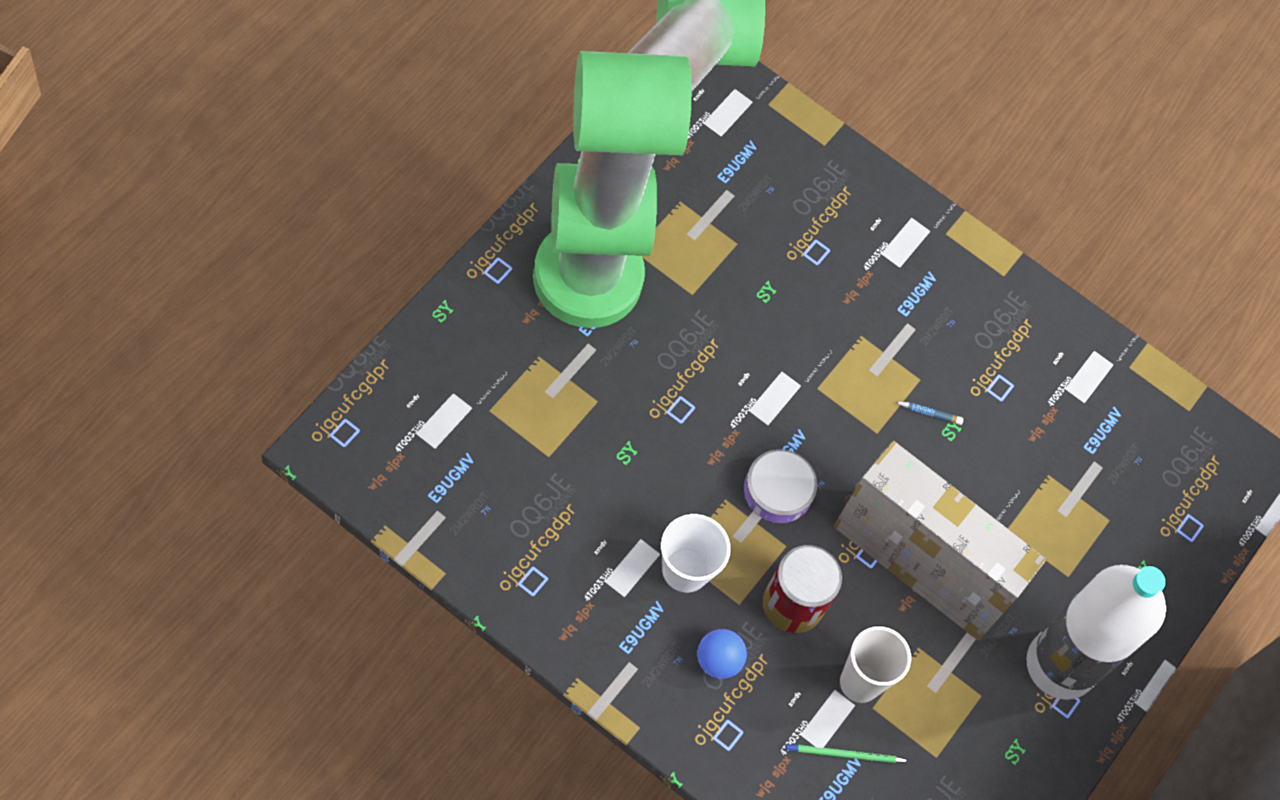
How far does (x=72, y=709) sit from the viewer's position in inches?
118.20

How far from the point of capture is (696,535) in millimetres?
2529

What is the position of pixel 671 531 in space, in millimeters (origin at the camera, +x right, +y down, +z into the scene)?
(37, 153, 2496)

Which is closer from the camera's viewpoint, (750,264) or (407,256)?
(750,264)

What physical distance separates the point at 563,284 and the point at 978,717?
0.72 meters

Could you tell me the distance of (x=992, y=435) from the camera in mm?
2674

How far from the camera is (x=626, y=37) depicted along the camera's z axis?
3.56 meters

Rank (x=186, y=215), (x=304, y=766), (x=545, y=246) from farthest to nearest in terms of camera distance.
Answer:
(x=186, y=215)
(x=304, y=766)
(x=545, y=246)

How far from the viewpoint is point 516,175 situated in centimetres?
343.2

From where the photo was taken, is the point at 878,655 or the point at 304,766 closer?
the point at 878,655

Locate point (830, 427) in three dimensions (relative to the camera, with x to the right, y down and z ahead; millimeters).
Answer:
(236, 34, 2650)

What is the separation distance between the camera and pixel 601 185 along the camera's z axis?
237.8 cm

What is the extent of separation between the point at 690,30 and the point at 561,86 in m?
1.15

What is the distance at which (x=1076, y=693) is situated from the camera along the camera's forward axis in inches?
99.38

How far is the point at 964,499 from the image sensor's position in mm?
2452

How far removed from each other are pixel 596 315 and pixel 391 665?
2.393 feet

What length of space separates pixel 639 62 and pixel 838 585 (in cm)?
64.6
